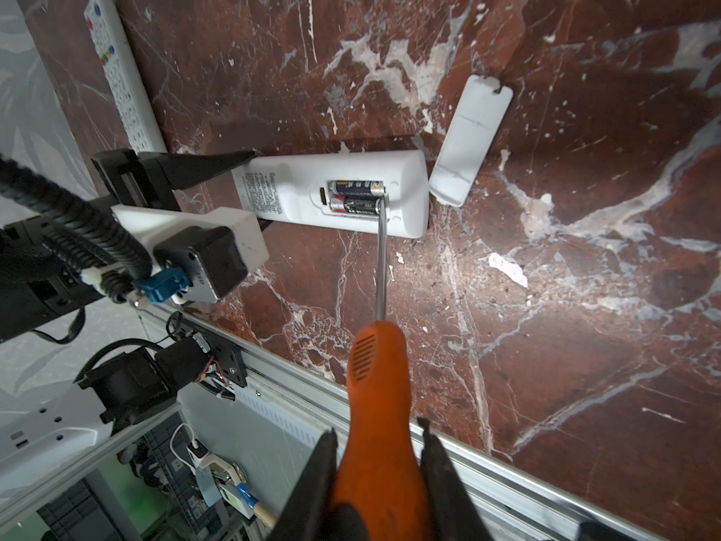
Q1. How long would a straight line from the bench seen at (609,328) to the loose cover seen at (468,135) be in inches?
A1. 4.8

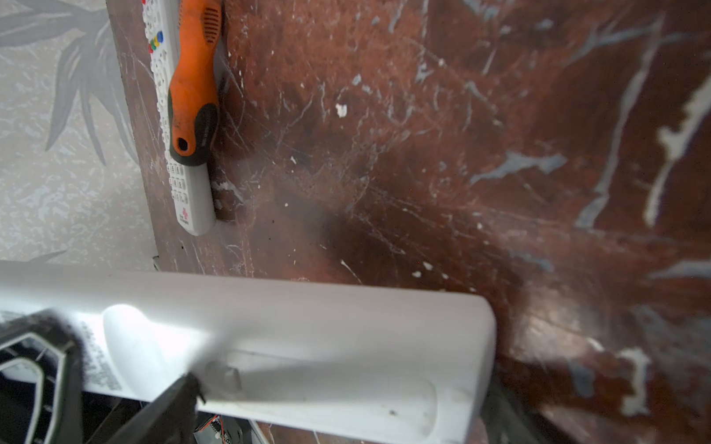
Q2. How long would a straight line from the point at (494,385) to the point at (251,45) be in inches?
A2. 6.8

